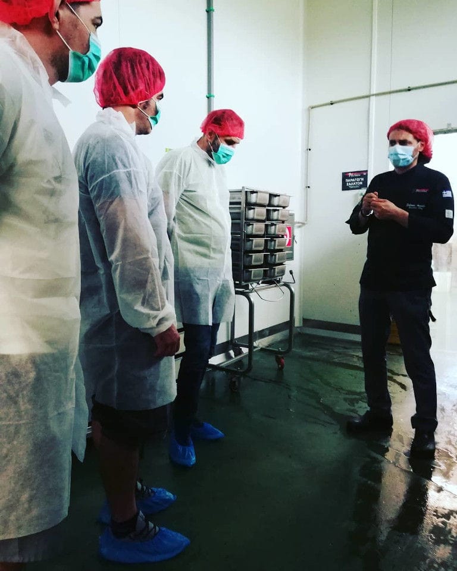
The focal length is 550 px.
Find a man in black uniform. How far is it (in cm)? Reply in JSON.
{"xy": [401, 276], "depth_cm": 267.1}
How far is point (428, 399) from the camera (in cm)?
270.3
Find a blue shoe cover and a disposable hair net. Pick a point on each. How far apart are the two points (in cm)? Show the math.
Blue shoe cover: at (141, 548), depth: about 200.1 cm
Disposable hair net: at (127, 78), depth: about 195.0 cm
Difference in the image plane: about 168.6 cm
Depth difference = 200.1 - 195.0 = 5.1 cm
Distance = sqrt(difference in the image plane^2 + depth difference^2) = sqrt(168.6^2 + 5.1^2) = 168.7 cm
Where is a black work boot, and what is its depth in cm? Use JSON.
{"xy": [370, 423], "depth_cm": 298.7}
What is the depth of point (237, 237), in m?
3.616
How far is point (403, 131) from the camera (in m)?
2.755
